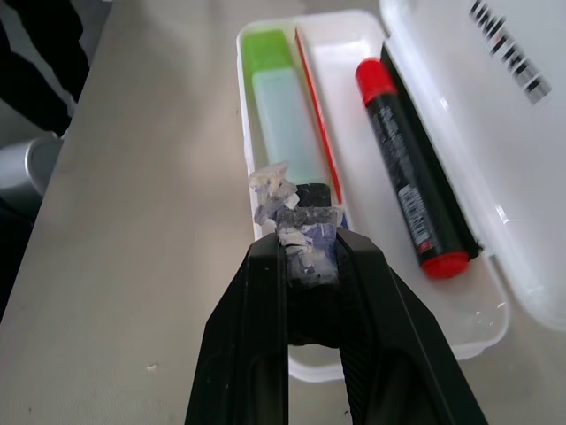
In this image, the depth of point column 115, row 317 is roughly 14.2 cm.
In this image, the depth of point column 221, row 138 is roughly 18.6 cm.
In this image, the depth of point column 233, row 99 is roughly 20.1 cm.
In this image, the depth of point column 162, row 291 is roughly 14.7 cm.
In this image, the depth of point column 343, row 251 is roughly 8.0 cm.
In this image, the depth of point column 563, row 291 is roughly 9.9 cm.
